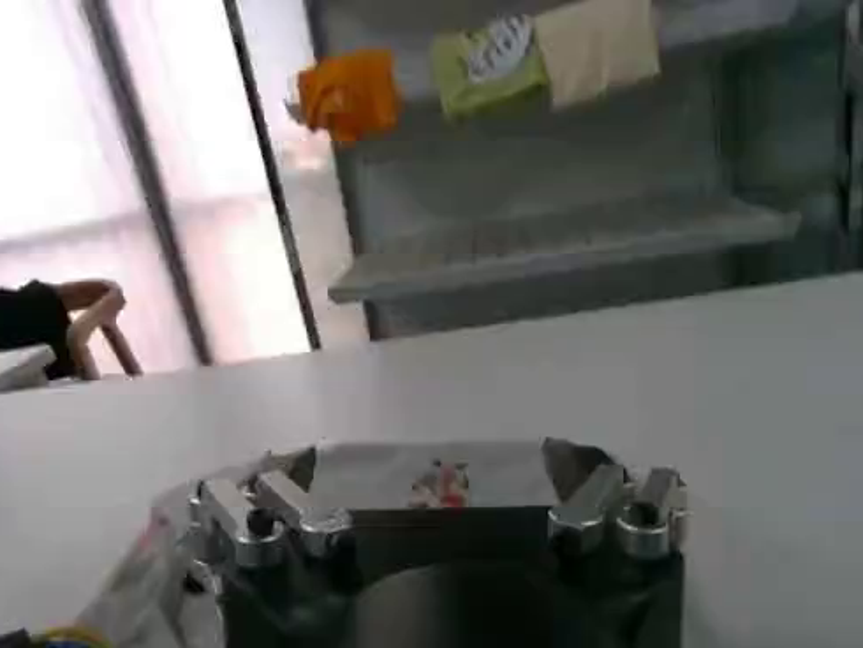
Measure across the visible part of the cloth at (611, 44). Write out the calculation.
Actual size ≈ 18.8 cm
Edge pixels: (545, 60), (655, 35)
Size in the image = √((655 − 545)² + (60 − 35)²) = 113 px
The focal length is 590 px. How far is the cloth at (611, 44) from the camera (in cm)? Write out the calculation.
Depth = focal length × actual size / size in the image = 590 × 18.8 / 113 = 98.2 cm
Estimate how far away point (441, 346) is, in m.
0.603
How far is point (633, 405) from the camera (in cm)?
41.9
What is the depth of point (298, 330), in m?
1.934
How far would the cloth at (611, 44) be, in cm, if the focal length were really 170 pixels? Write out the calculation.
Depth = focal length × actual size / size in the image = 170 × 18.8 / 113 = 28.3 cm
